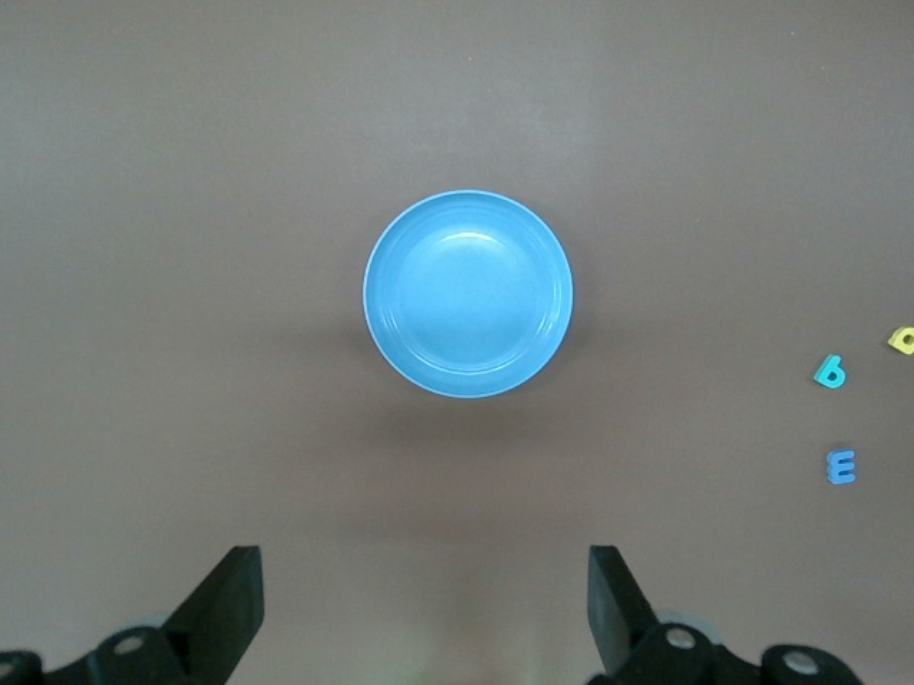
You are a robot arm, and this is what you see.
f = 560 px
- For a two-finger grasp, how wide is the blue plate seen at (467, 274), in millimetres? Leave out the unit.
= 197
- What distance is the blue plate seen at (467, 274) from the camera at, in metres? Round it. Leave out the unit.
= 0.53
